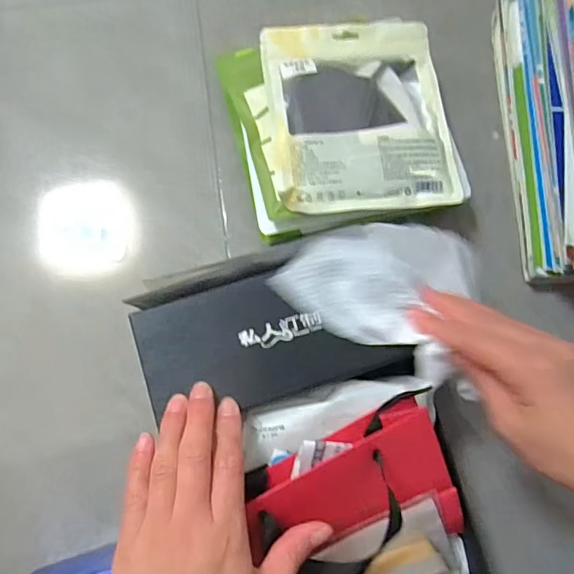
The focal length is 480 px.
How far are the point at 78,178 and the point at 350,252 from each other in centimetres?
29.7

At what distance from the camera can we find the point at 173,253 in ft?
1.53

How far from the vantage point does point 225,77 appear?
1.550ft

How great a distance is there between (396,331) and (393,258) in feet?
0.16

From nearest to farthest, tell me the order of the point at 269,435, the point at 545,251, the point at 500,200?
the point at 269,435 < the point at 545,251 < the point at 500,200

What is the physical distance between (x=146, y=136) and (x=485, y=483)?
0.46 metres

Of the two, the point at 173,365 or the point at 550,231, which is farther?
the point at 550,231

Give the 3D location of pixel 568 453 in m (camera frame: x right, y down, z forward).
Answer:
(0.153, 0.091, 0.262)

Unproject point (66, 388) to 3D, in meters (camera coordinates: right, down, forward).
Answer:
(-0.205, 0.094, 0.450)

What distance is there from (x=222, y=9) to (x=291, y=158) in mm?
235

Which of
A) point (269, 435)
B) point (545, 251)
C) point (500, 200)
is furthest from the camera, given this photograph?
point (500, 200)

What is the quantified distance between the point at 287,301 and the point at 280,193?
4.51 inches

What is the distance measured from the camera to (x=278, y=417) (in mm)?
322

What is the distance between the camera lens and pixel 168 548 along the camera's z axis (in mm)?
256

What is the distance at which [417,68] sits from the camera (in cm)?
44.1

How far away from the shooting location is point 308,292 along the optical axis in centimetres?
32.4

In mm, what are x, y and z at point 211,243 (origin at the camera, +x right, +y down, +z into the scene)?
(-73, -42, 467)

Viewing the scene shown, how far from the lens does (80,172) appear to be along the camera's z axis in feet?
1.55

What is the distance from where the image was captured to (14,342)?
0.44 metres

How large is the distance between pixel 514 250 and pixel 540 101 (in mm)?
139

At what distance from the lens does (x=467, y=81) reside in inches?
20.07
